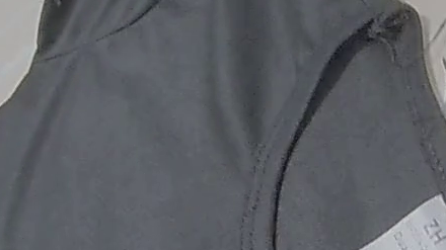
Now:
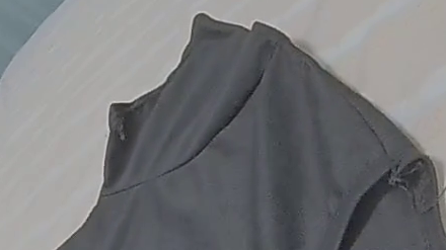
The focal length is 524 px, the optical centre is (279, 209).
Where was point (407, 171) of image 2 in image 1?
[389, 23]
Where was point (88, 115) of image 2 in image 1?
out of view
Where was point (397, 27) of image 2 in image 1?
out of view
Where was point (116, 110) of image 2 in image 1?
out of view
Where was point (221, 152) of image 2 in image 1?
[173, 10]
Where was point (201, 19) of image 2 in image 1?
out of view
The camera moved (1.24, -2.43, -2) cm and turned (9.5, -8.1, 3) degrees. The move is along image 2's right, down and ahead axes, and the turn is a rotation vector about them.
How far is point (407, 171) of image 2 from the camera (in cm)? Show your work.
Match in image 1: (389, 23)
Lens distortion: too large to triangulate
Estimated depth ≈ 20.0 cm
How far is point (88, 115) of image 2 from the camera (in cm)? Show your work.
Match in image 1: out of view, so can't triangulate
Estimated depth ≈ 54.4 cm
